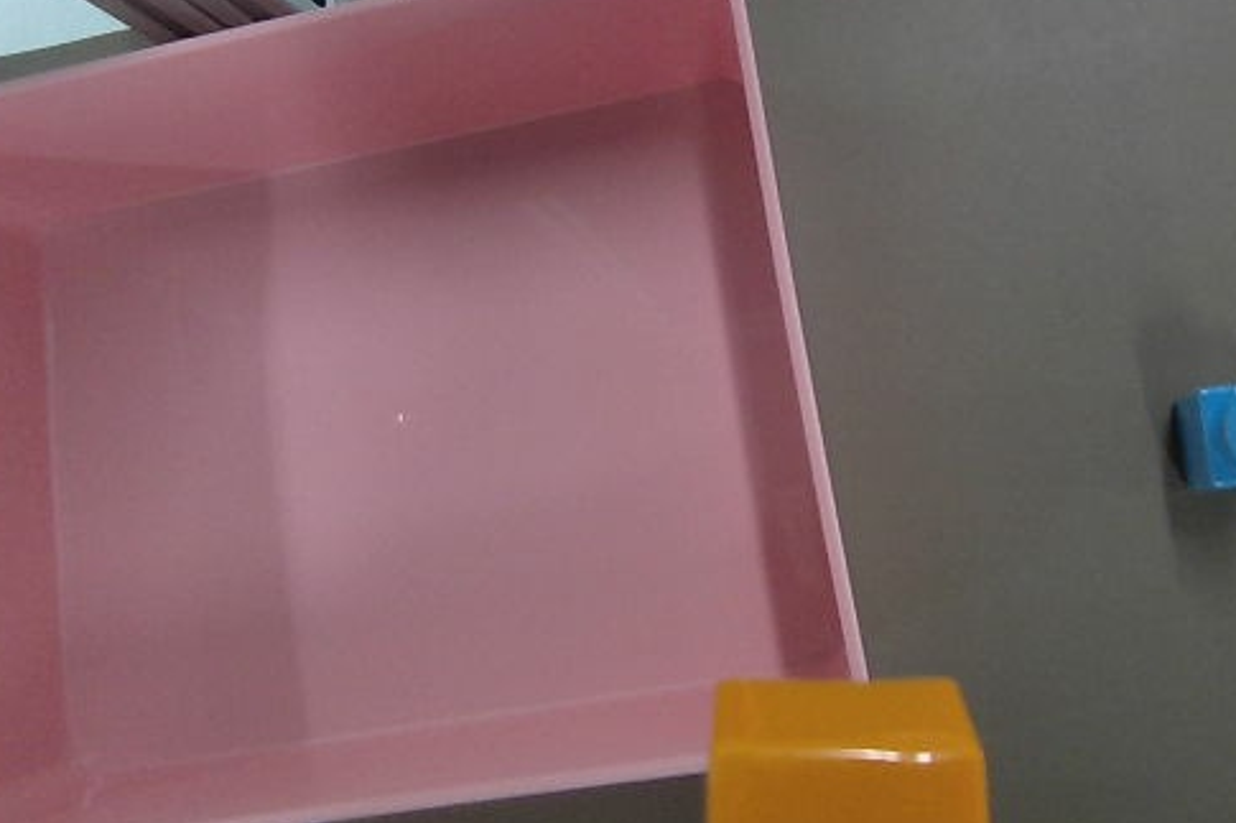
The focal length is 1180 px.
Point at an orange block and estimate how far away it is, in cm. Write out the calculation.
Location: (842, 796)
Opposite edges: (707, 798), (990, 798)
Apparent span = 990 - 707 = 283 px
True span ≈ 3.3 cm
Depth = focal length · true span / apparent span = 1180 · 3.3 / 283 = 13.8 cm
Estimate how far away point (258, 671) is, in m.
0.44
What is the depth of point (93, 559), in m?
0.46
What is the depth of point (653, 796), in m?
0.41
